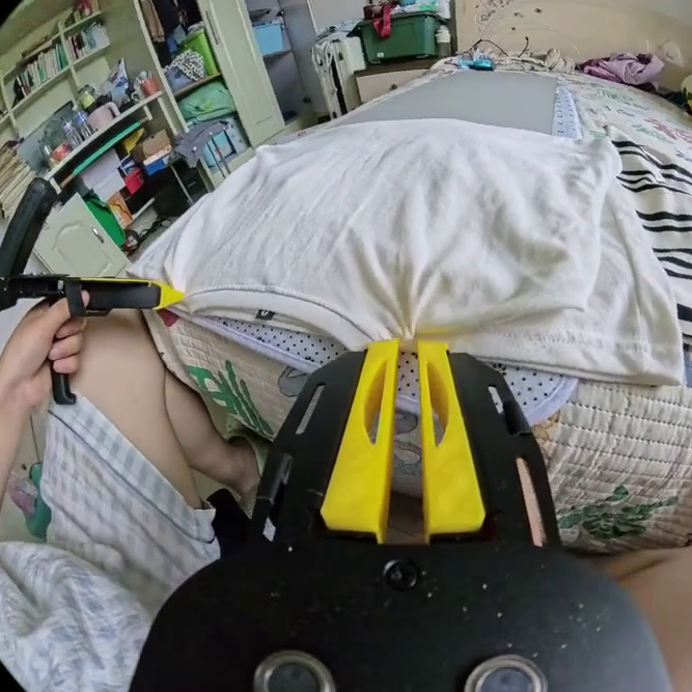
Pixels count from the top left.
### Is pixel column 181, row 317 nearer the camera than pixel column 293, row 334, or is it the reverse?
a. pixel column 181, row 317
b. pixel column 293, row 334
b.

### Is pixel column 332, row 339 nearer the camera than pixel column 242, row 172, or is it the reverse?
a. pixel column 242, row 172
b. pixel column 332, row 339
b.

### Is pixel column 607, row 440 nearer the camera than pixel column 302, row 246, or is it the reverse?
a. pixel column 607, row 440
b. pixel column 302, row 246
a.

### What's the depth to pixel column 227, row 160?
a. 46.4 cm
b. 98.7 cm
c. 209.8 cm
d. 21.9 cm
c.

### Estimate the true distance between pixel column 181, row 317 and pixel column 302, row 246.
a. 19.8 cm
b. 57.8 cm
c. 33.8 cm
a.

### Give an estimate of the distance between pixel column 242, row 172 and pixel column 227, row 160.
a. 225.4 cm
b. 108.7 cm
a.

